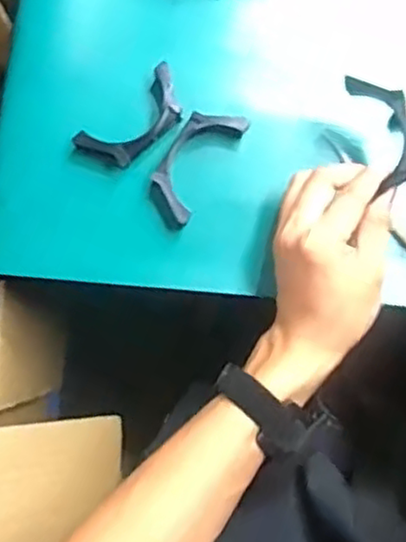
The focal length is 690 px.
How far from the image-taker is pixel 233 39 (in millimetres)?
530

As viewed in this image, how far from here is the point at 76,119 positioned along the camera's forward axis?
513 millimetres

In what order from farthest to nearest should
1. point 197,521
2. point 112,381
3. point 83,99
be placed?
1. point 112,381
2. point 83,99
3. point 197,521

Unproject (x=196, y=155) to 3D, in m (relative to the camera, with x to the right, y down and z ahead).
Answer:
(-0.005, -0.090, 0.520)

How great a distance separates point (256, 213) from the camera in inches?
20.43

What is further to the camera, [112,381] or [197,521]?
[112,381]

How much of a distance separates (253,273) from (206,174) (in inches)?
3.24

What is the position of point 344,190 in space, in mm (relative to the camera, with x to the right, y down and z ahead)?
(94, -55, 459)

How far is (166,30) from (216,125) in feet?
0.29

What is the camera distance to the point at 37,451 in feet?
2.02

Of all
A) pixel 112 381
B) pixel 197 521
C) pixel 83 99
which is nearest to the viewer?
pixel 197 521

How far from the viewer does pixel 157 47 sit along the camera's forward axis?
0.52 meters

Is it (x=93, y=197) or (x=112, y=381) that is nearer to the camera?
(x=93, y=197)

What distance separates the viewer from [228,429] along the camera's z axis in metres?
0.45

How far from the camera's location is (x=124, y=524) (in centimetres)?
43.6

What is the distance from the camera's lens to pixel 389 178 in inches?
18.01

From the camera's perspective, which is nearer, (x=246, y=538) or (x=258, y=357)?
(x=258, y=357)

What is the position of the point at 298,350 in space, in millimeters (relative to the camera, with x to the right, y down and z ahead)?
(62, 49, 462)

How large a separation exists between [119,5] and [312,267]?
26.2 centimetres

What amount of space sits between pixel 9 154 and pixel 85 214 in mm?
75

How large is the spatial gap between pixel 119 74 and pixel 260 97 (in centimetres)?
11.2

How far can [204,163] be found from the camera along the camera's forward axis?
0.52 m

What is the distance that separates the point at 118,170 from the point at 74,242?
63 millimetres
